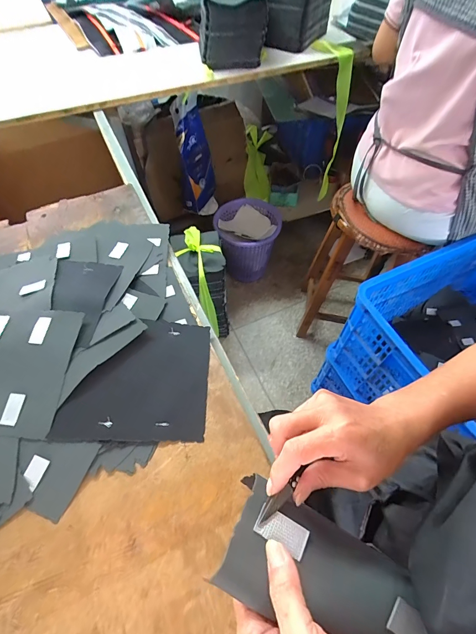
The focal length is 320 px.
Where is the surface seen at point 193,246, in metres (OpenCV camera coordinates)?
(-0.150, -0.241, 1.074)

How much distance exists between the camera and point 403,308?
3.176 feet

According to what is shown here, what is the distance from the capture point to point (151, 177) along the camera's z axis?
1.502m

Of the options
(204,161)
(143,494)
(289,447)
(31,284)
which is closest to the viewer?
(289,447)

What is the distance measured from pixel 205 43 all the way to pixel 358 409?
4.100 feet

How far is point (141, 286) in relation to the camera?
0.508 m

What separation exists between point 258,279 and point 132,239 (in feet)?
3.168

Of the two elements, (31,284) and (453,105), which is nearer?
(31,284)

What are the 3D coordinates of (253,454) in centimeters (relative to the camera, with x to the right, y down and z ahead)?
(1.9, 16.6, 38.0)

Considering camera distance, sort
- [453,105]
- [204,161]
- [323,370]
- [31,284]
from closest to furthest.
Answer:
[31,284]
[453,105]
[323,370]
[204,161]

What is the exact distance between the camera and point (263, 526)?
22.5 centimetres

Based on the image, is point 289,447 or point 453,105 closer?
point 289,447

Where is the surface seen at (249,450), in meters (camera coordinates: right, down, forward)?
(0.014, 0.162, 0.382)

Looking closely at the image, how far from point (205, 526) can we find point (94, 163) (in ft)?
3.743

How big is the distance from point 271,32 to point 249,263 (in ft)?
2.660

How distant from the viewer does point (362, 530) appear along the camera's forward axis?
326 mm

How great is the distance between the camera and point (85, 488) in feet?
1.165

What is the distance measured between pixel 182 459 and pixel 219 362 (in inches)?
5.23

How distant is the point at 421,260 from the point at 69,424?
77.5 cm

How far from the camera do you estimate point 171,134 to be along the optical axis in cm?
139.4

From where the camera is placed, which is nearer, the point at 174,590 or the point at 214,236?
the point at 174,590

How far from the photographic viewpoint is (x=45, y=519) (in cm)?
34.1

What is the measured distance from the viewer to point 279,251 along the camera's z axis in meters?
1.568
